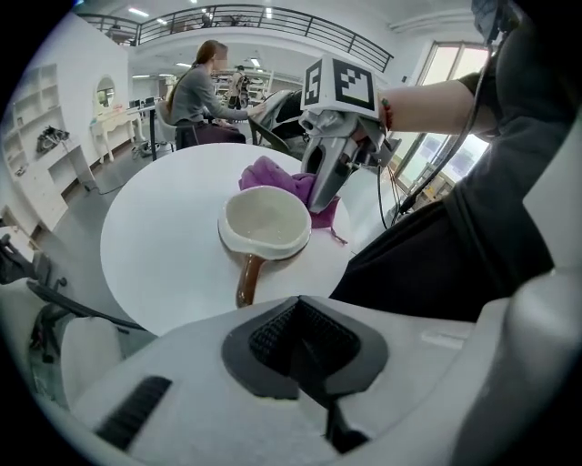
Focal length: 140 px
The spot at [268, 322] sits 7 centimeters from the camera.
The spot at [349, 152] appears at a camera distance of 14 centimeters.
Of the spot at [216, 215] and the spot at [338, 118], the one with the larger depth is the spot at [216, 215].
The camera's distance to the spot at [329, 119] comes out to 13 centimeters.
